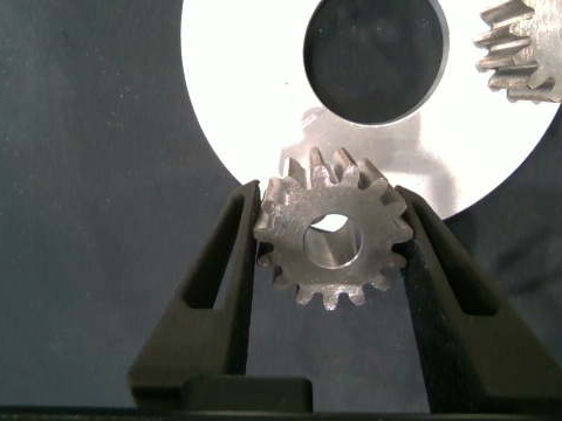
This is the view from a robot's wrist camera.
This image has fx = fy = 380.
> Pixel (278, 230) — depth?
3.9 inches
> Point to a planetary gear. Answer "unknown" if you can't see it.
(331, 240)
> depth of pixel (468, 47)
5.2 inches
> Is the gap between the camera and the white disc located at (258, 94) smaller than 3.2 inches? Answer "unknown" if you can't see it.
nope
